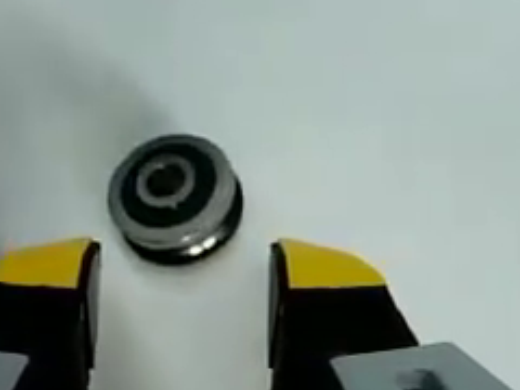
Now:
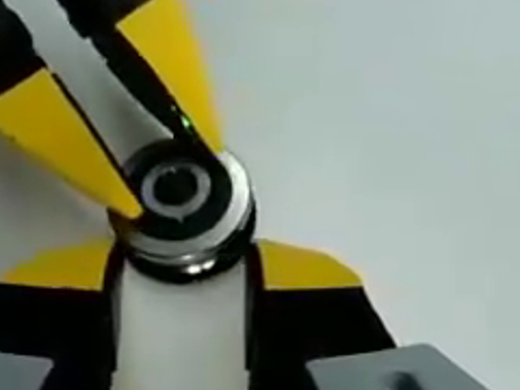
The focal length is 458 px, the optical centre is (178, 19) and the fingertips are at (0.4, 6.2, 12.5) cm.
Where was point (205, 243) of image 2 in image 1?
[196, 227]
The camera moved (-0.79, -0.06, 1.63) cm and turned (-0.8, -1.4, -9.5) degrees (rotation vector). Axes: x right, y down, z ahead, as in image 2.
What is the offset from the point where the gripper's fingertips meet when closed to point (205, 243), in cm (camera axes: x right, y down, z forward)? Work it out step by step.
In image 1: (196, 227)
Lens distortion: too large to triangulate
Depth by eye ~ 10.8 cm
Right of the camera ~ 0.7 cm
Down from the camera ~ 5.8 cm
From the fingertips = (right, down, depth) - fingertips = (0.7, 5.8, 10.8) - (0.4, 6.2, 12.5) = (0.3, -0.4, -1.7) cm
Is that point where the fingertips would close? yes
